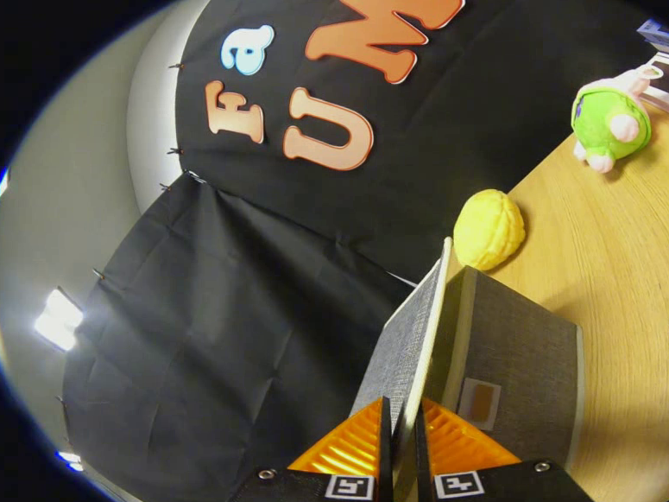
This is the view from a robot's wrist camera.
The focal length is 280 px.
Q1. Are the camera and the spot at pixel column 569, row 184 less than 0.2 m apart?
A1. No.

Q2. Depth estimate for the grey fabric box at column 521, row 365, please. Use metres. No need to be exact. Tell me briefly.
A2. Roughly 0.16 m.

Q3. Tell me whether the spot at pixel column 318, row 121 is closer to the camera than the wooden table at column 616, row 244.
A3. No.

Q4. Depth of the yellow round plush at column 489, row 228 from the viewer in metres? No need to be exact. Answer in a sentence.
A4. That's 0.42 m.

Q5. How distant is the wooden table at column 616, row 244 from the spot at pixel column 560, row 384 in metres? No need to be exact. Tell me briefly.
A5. approx 0.21 m

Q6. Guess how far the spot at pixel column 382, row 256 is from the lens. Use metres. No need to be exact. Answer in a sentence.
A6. I'd say 1.09 m.

